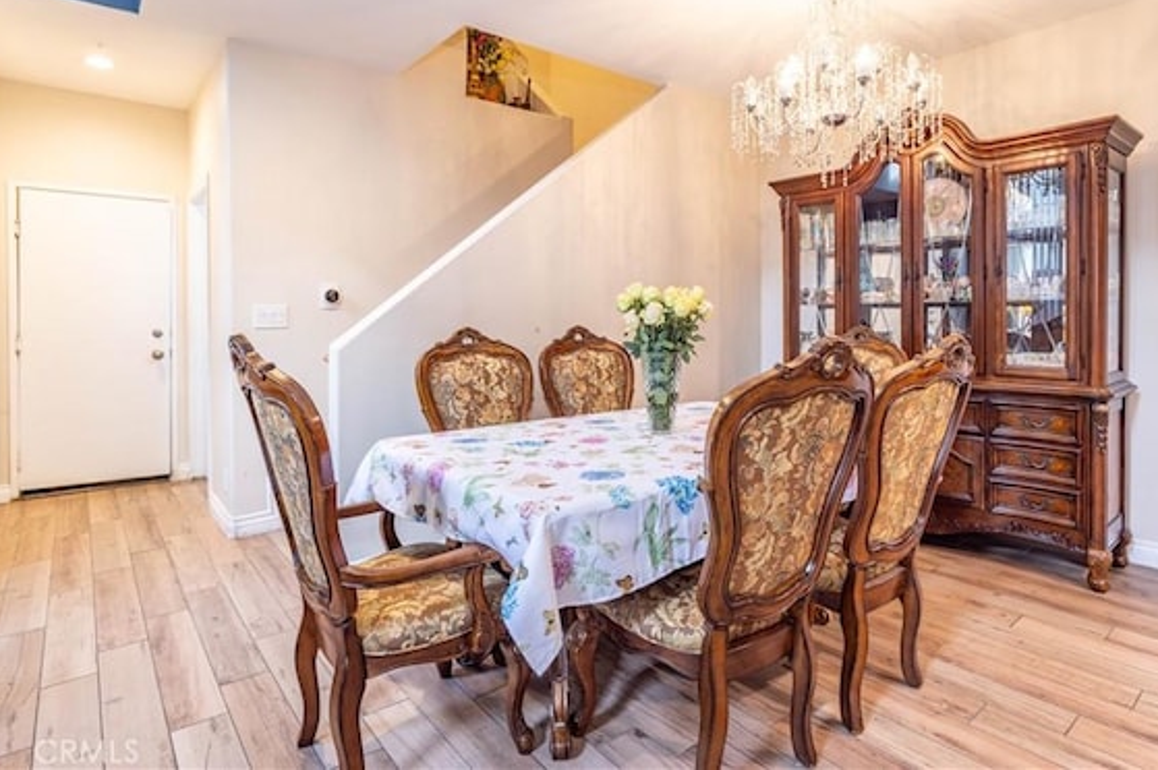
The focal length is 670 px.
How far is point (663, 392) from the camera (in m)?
2.449
